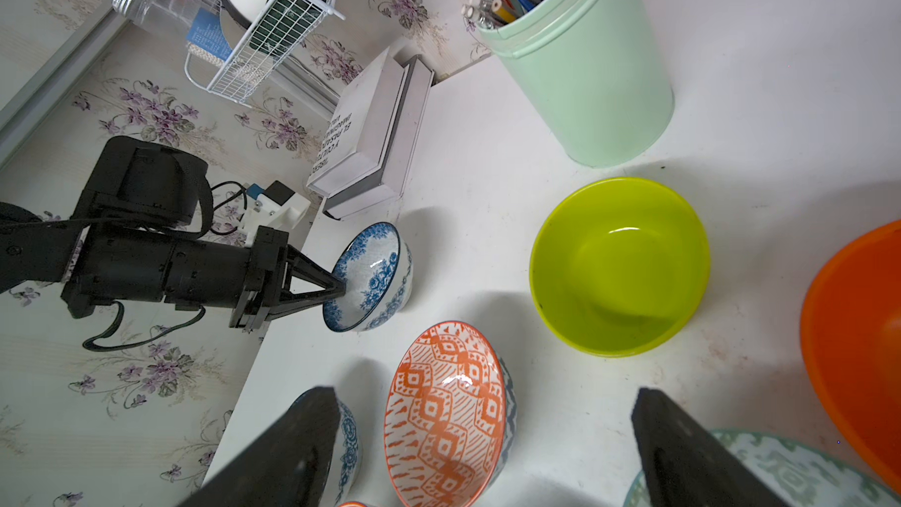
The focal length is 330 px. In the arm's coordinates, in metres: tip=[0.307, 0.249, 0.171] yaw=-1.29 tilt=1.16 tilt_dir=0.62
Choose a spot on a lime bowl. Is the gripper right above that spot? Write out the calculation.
Lime bowl: at (619, 264)
Spot straight below the gripper: (644, 434)
Offset right in the picture ≈ 0.010 m, after correcting for the viewing angle (in raw pixels, the point is left of the landing spot)
Offset up in the picture ≈ 0.100 m
Picture right, in the arm's axes = (cos(yaw), sin(yaw)) = (cos(-1.29), sin(-1.29)) = (0.277, -0.961)
Picture up, in the arm's axes = (-sin(yaw), cos(yaw)) = (0.961, 0.277)
Move = offset right × picture right + offset up × picture up = 0.010 × (0.277, -0.961) + 0.100 × (0.961, 0.277) = (0.099, 0.018) m
New position = tip + move = (0.307, 0.249) + (0.099, 0.018) = (0.406, 0.267) m
Length of the move = √(0.099² + 0.018²) = 0.101 m
Lined up (within 0.02 m)? 0.101 ≥ 0.02, so no
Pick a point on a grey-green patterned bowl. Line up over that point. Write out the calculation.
Grey-green patterned bowl: at (820, 487)
Spot straight below the gripper: (644, 434)
Offset right in the picture ≈ 0.072 m
Offset up in the picture ≈ -0.020 m
Picture right, in the arm's axes = (cos(yaw), sin(yaw)) = (cos(-1.29), sin(-1.29)) = (0.277, -0.961)
Picture up, in the arm's axes = (-sin(yaw), cos(yaw)) = (0.961, 0.277)
Move = offset right × picture right + offset up × picture up = 0.072 × (0.277, -0.961) + (-0.020) × (0.961, 0.277) = (0.001, -0.075) m
New position = tip + move = (0.307, 0.249) + (0.001, -0.075) = (0.308, 0.174) m
Length of the move = √(0.001² + (-0.075)²) = 0.075 m
Already lined up (within 0.02 m)? 0.075 ≥ 0.02, so no
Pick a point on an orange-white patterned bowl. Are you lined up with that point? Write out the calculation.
Orange-white patterned bowl: at (451, 402)
Spot straight below the gripper: (644, 434)
Offset right in the picture ≈ -0.147 m
Offset up in the picture ≈ 0.023 m
Picture right, in the arm's axes = (cos(yaw), sin(yaw)) = (cos(-1.29), sin(-1.29)) = (0.277, -0.961)
Picture up, in the arm's axes = (-sin(yaw), cos(yaw)) = (0.961, 0.277)
Move = offset right × picture right + offset up × picture up = -0.147 × (0.277, -0.961) + 0.023 × (0.961, 0.277) = (-0.019, 0.148) m
New position = tip + move = (0.307, 0.249) + (-0.019, 0.148) = (0.288, 0.397) m
Length of the move = √((-0.019)² + 0.148²) = 0.149 m
Lined up (within 0.02 m)? 0.149 ≥ 0.02, so no
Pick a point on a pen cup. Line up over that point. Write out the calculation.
Pen cup: at (580, 55)
Spot straight below the gripper: (644, 434)
Offset right in the picture ≈ 0.038 m, after correcting for the viewing angle (in raw pixels, the point is left of the landing spot)
Offset up in the picture ≈ 0.193 m
Picture right, in the arm's axes = (cos(yaw), sin(yaw)) = (cos(-1.29), sin(-1.29)) = (0.277, -0.961)
Picture up, in the arm's axes = (-sin(yaw), cos(yaw)) = (0.961, 0.277)
Move = offset right × picture right + offset up × picture up = 0.038 × (0.277, -0.961) + 0.193 × (0.961, 0.277) = (0.196, 0.017) m
New position = tip + move = (0.307, 0.249) + (0.196, 0.017) = (0.503, 0.266) m
Length of the move = √(0.196² + 0.017²) = 0.197 m
Already lined up (within 0.02 m)? 0.197 ≥ 0.02, so no
